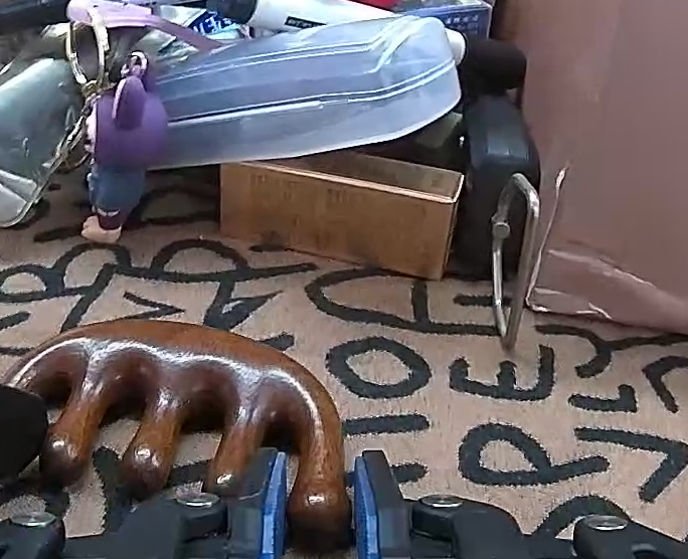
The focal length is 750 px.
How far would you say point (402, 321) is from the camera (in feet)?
0.764

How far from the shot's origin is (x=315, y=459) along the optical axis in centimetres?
14.5

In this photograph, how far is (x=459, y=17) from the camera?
0.285m

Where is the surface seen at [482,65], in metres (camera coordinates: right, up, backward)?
(0.054, 0.084, -0.284)

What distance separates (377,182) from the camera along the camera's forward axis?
0.825 ft

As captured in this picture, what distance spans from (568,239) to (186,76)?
13.1 cm

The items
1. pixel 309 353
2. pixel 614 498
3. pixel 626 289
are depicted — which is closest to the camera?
pixel 614 498

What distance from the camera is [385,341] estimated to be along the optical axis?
22.3 centimetres

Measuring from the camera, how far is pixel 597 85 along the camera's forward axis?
0.201 m

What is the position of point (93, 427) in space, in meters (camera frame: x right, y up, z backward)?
(-0.053, -0.031, -0.151)

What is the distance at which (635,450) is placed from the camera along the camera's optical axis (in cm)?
19.2

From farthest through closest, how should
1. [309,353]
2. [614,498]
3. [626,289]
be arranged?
[626,289] → [309,353] → [614,498]

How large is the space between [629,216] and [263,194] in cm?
12.2

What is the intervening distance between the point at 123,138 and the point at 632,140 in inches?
6.05

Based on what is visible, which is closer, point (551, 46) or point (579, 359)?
point (579, 359)

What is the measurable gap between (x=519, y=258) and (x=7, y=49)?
21.6cm

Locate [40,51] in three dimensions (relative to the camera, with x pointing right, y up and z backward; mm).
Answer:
(-113, 86, -258)

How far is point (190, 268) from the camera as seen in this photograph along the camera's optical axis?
24.6cm

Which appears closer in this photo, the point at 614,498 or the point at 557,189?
the point at 614,498

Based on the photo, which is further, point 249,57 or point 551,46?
point 551,46

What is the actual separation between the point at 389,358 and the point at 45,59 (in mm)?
163

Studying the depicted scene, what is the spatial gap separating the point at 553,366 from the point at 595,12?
107 millimetres

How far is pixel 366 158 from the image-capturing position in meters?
0.250
